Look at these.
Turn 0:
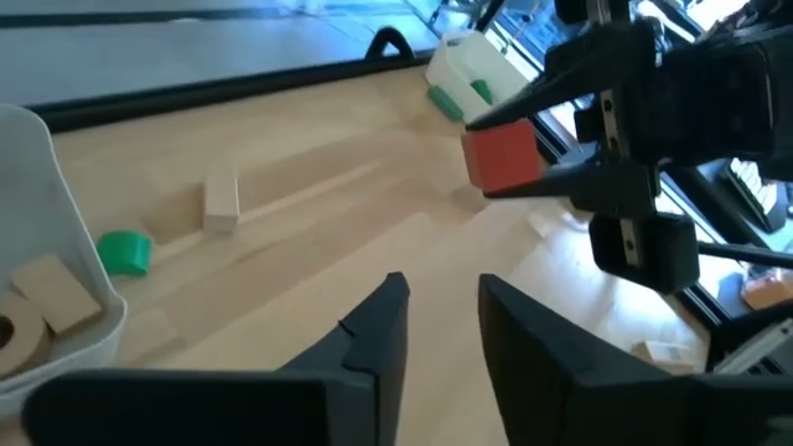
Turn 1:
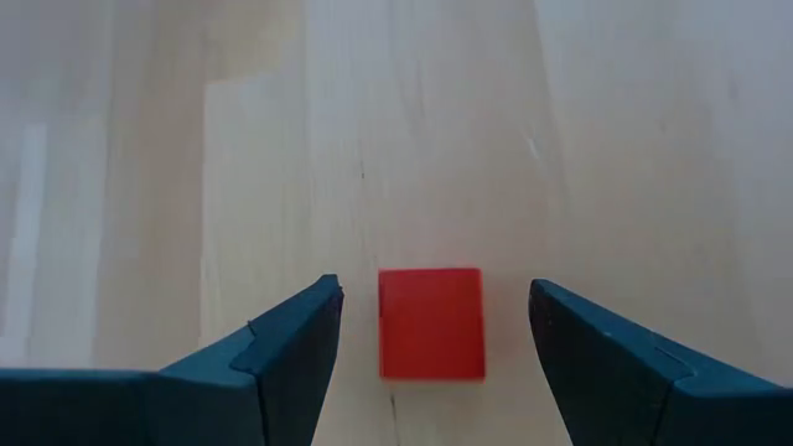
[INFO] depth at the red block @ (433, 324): 11.7 cm
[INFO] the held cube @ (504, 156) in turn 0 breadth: 3.6 cm
